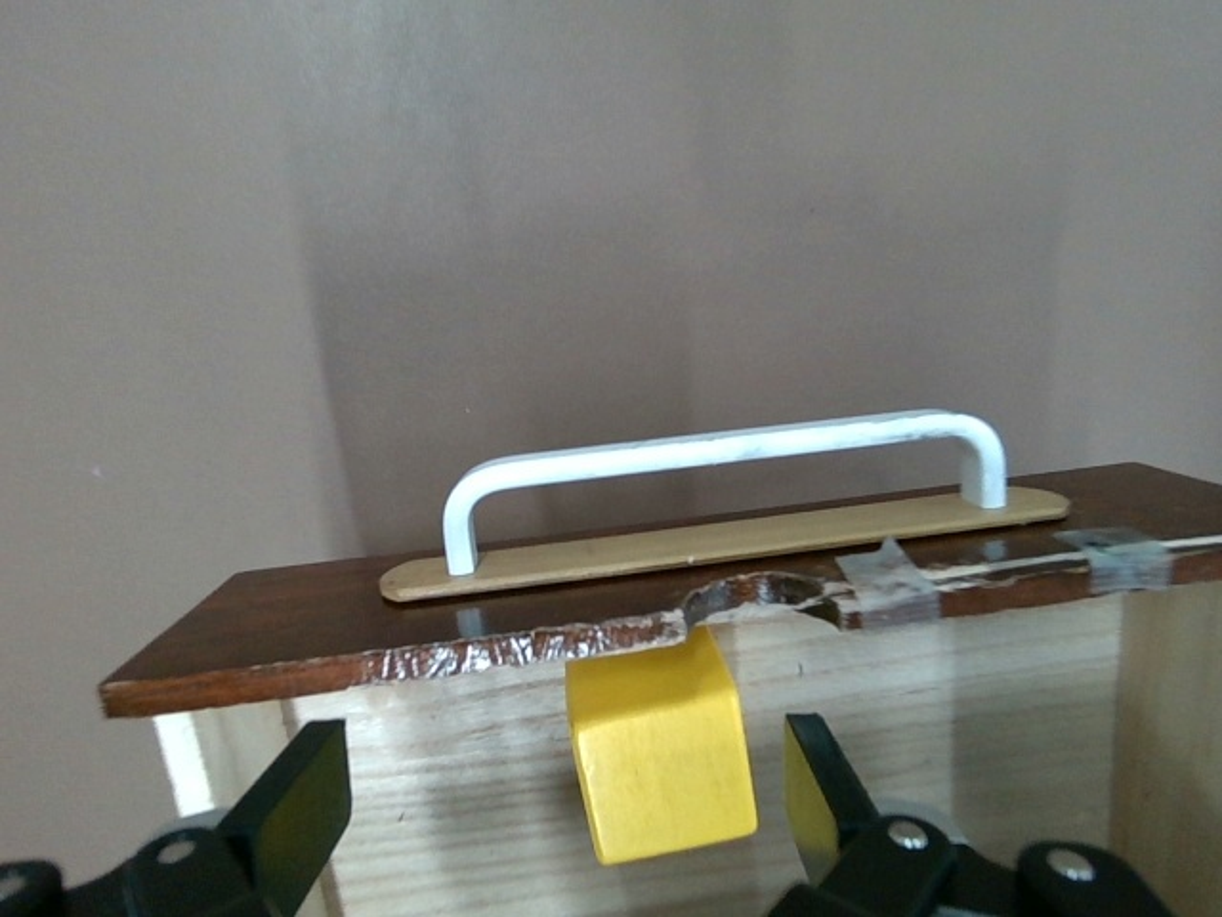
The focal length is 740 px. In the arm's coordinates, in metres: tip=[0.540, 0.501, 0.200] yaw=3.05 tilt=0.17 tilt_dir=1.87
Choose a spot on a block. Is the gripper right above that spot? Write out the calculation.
Block: at (659, 746)
Going straight down, the gripper lands at: (562, 473)
Error right in the picture ≈ 0.024 m
Error up in the picture ≈ -0.026 m
Picture right, in the arm's axes = (cos(yaw), sin(yaw)) = (cos(3.05), sin(3.05)) = (-0.996, 0.091)
Picture up, in the arm's axes = (-sin(yaw), cos(yaw)) = (-0.091, -0.996)
Move = error right · picture right + error up · picture up = 0.024 · (-0.996, 0.091) + (-0.026) · (-0.091, -0.996) = (-0.022, 0.028) m
Target = tip + move = (0.540, 0.501) + (-0.022, 0.028) = (0.518, 0.529) m
Length of the move = √((-0.022)² + 0.028²) = 0.036 m
Lined up (within 0.02 m)? 0.036 ≥ 0.02, so no
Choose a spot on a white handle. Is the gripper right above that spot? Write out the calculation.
White handle: at (726, 455)
Going straight down, the gripper lands at: (562, 473)
Error right in the picture ≈ 0.047 m
Error up in the picture ≈ 0.047 m
Picture right, in the arm's axes = (cos(yaw), sin(yaw)) = (cos(3.05), sin(3.05)) = (-0.996, 0.091)
Picture up, in the arm's axes = (-sin(yaw), cos(yaw)) = (-0.091, -0.996)
Move = error right · picture right + error up · picture up = 0.047 · (-0.996, 0.091) + 0.047 · (-0.091, -0.996) = (-0.051, -0.043) m
Target = tip + move = (0.540, 0.501) + (-0.051, -0.043) = (0.489, 0.458) m
Length of the move = √((-0.051)² + (-0.043)²) = 0.067 m
Lined up (within 0.02 m)? 0.067 ≥ 0.02, so no
